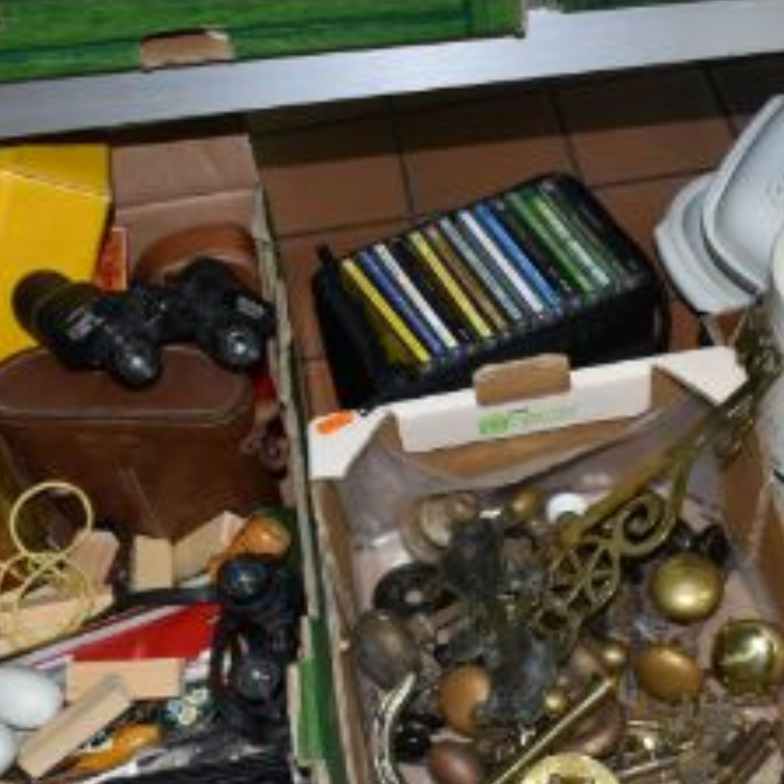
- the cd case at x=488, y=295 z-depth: 1.65 m
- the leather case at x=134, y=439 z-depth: 1.56 m
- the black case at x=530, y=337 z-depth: 1.63 m
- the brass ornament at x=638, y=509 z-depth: 1.54 m
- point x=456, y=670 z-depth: 1.51 m
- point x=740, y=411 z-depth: 1.54 m
